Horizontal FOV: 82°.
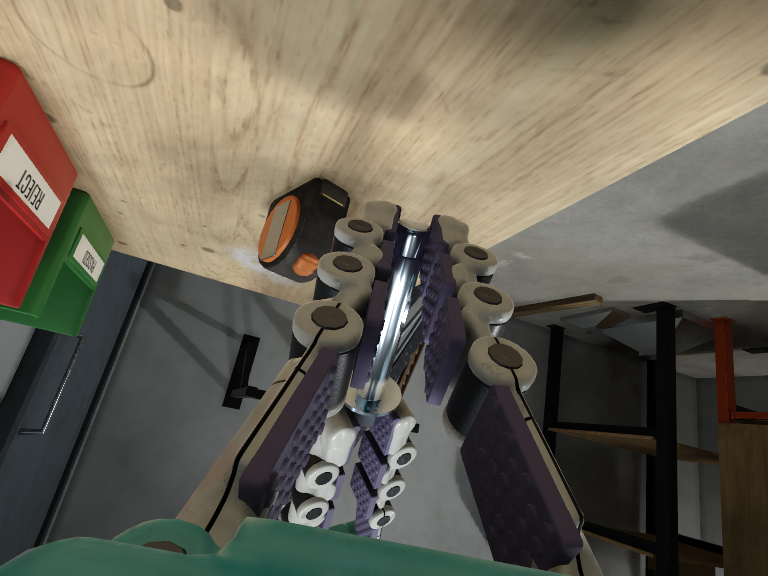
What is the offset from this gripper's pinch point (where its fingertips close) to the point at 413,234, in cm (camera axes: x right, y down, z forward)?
(0.2, -0.9, 0.4)

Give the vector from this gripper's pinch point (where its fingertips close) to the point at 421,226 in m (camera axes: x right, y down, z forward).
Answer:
(0.005, -0.012, 0.008)

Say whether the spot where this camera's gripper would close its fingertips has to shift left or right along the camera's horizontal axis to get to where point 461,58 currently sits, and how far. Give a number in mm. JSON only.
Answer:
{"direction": "right", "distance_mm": 26}

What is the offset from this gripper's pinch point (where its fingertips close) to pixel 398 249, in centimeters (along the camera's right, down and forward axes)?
(-0.3, -0.4, 0.9)

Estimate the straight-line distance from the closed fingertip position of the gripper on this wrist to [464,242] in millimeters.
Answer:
19

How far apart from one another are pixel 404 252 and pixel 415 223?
0.45 inches

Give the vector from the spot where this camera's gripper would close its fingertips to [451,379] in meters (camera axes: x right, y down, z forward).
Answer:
(0.009, 0.033, -0.034)

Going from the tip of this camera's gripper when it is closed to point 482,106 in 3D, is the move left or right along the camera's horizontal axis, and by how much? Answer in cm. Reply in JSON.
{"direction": "right", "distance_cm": 4.1}

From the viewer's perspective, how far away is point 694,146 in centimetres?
141.7

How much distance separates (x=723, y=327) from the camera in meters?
2.627

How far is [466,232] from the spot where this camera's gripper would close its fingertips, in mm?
22

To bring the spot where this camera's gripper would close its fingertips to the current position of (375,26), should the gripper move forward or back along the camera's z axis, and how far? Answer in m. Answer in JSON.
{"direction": "forward", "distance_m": 0.040}

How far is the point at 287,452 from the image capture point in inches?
2.73

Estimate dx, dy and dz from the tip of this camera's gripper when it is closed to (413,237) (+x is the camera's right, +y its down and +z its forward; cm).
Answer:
(0.2, -0.8, 0.4)

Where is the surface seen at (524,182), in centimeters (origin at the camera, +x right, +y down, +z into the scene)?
(8.7, -6.5, 27.3)

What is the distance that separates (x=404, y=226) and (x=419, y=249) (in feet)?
0.034

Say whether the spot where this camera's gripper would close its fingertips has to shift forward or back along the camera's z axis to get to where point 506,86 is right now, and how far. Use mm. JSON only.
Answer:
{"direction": "forward", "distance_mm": 57}

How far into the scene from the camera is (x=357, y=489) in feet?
0.760

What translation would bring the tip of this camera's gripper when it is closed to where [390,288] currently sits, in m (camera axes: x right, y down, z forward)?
(-0.006, 0.010, 0.015)
